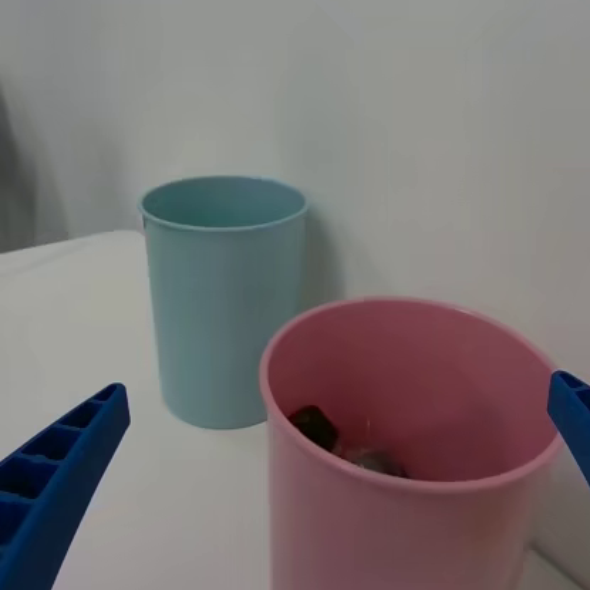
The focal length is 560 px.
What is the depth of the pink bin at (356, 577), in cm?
28.5
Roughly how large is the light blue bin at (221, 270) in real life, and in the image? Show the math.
Physical size: about 26.2 cm
Opposite edges: (223, 177), (223, 427)
Size in pixels = 427 - 177 = 250 px
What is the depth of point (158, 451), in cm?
53.0
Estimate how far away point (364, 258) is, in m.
0.560
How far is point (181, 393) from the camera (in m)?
0.559
